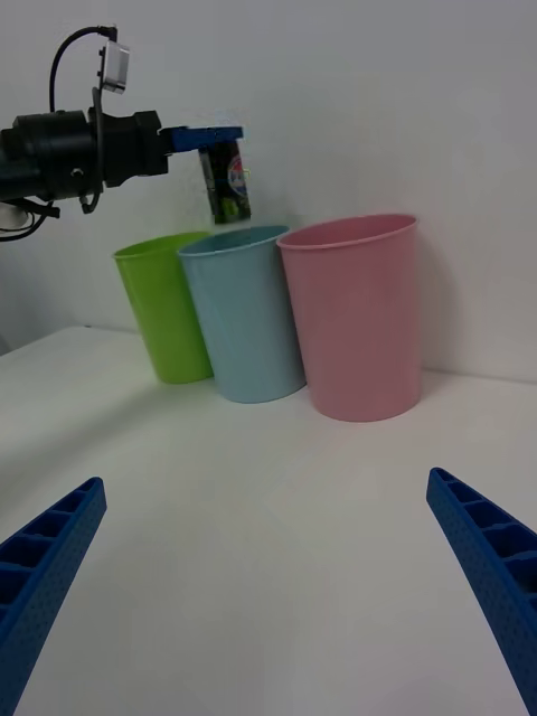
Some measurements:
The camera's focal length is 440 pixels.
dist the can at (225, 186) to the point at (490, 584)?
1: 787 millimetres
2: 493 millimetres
2: 493 millimetres
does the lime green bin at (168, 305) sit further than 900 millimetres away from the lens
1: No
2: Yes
1: No
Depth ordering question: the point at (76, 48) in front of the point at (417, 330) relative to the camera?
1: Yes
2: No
2: No
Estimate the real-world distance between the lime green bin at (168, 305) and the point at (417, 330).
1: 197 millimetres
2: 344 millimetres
2: 344 millimetres
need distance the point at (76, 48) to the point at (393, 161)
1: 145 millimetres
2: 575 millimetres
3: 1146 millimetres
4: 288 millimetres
2: 575 millimetres
